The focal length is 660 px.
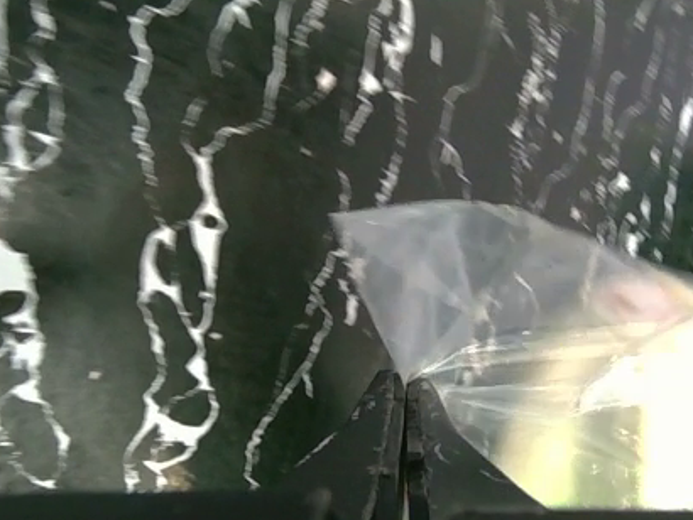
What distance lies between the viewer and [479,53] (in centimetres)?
28.9

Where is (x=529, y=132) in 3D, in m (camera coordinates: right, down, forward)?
(0.091, -0.063, 0.322)

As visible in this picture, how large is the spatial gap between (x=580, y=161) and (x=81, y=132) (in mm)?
264

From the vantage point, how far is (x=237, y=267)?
22.4 cm

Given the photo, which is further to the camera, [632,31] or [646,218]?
[646,218]

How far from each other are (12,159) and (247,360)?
95mm

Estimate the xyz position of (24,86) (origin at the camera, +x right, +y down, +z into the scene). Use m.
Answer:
(-0.080, -0.043, 0.176)

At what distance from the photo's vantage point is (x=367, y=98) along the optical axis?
0.824ft

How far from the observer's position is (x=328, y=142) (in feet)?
0.794

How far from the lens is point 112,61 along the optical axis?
190 mm

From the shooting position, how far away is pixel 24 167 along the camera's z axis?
179 millimetres

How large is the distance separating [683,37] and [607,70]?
0.105 meters

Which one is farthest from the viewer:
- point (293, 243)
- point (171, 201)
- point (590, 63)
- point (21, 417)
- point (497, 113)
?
point (590, 63)

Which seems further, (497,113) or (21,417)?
(497,113)

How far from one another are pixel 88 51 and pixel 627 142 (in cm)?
31.7

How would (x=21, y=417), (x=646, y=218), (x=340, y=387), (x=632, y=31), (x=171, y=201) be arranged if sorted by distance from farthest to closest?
(x=646, y=218) > (x=632, y=31) > (x=340, y=387) > (x=171, y=201) > (x=21, y=417)

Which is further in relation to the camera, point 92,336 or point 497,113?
point 497,113

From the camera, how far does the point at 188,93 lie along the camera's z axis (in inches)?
8.08

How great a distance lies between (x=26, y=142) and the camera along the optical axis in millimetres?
178

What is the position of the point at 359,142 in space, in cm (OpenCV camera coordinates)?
(0.5, -4.4, 25.1)

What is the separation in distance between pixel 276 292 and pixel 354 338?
0.044 meters

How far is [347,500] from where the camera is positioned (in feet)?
0.255

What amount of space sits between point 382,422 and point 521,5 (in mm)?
253
